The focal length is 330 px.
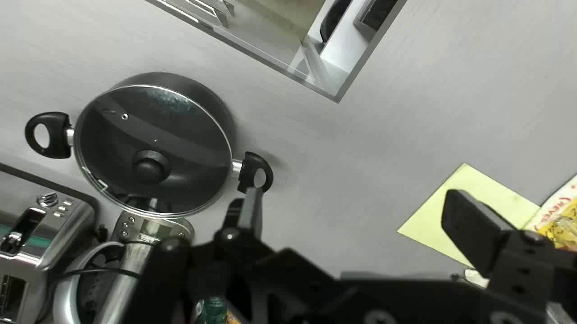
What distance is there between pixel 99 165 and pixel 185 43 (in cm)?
24.1

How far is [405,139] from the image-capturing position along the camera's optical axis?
25.45 inches

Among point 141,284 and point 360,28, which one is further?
point 360,28

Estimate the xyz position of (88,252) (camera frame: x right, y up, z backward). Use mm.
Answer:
(-380, -168, -625)

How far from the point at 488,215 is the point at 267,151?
0.53 m

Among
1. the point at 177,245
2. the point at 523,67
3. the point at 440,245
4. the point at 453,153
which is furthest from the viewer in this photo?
the point at 440,245

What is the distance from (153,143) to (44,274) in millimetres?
300

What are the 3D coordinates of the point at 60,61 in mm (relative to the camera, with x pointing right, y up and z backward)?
(-376, 167, -542)

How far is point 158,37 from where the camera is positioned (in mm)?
530

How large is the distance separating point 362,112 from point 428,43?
0.512 feet

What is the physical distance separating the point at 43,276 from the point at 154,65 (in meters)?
0.40

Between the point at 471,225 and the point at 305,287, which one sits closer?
the point at 305,287

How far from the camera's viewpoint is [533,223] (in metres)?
0.75

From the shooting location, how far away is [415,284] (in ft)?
0.31

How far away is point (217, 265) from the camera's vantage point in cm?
11.0

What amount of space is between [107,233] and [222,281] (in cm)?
73.5

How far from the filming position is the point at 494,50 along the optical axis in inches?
22.14

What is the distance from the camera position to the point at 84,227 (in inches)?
25.28

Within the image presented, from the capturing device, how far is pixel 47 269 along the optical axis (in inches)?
21.81

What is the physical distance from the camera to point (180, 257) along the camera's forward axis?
10.1 centimetres

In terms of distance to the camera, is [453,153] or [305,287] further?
[453,153]

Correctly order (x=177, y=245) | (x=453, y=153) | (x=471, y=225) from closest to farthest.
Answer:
(x=177, y=245), (x=471, y=225), (x=453, y=153)

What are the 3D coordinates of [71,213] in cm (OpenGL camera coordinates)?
(-40.4, -9.2, -61.3)
